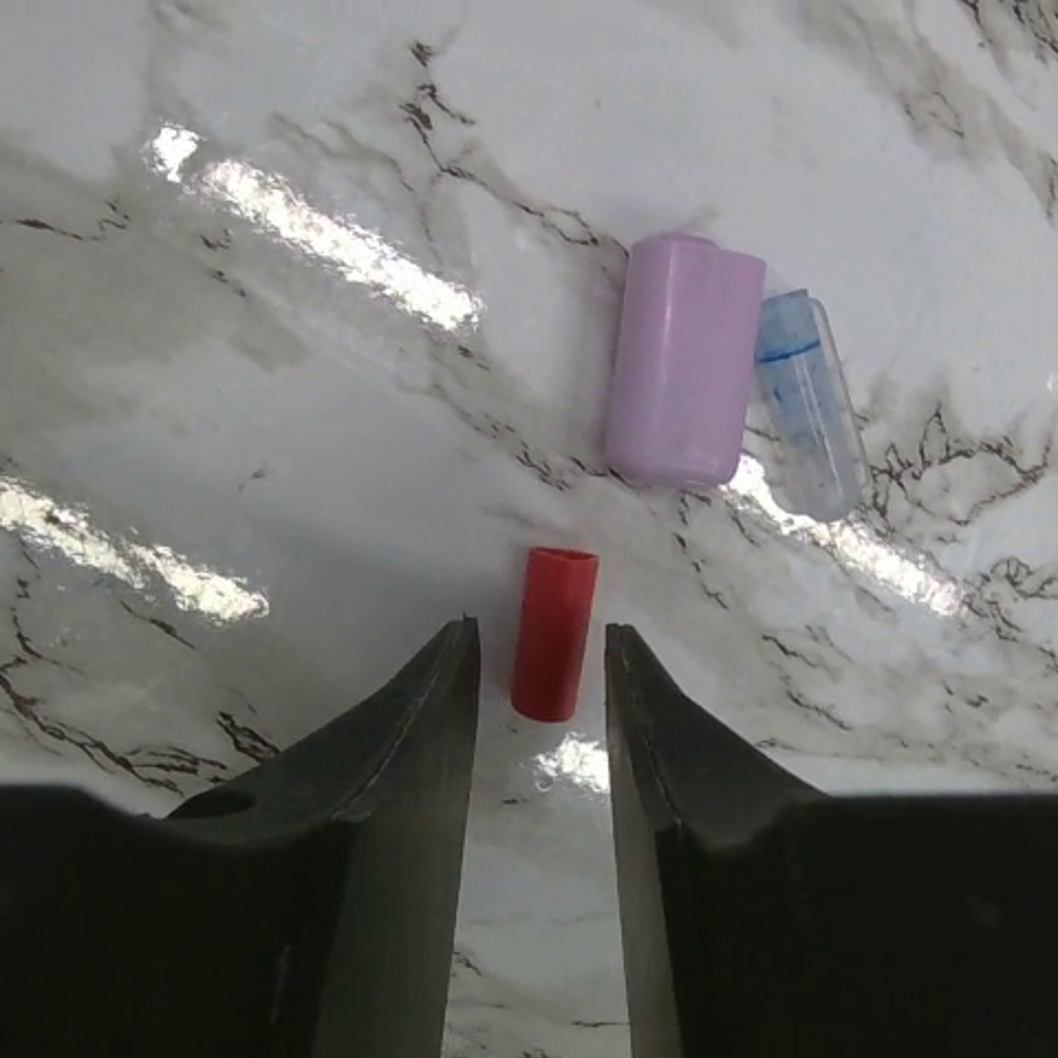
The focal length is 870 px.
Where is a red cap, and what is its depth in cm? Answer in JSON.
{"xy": [560, 578], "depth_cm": 15.3}
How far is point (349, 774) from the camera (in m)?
0.09
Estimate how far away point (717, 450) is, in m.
0.15
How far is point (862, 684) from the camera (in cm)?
18.0
